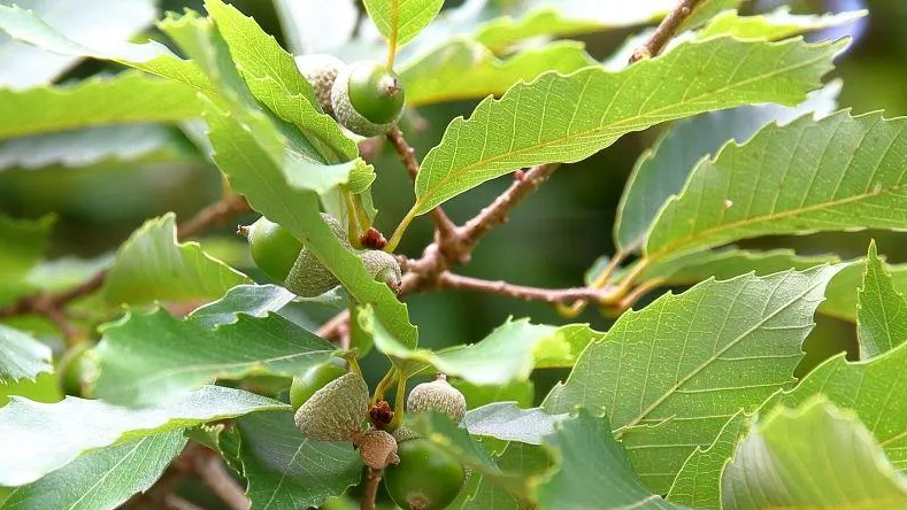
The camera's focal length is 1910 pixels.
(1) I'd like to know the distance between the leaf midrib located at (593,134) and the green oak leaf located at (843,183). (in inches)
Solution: 2.2 inches
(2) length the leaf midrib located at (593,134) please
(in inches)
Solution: 3.0 inches
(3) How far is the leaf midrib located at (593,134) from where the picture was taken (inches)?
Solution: 13.3 inches
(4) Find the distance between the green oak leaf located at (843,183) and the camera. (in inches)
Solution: 14.3 inches
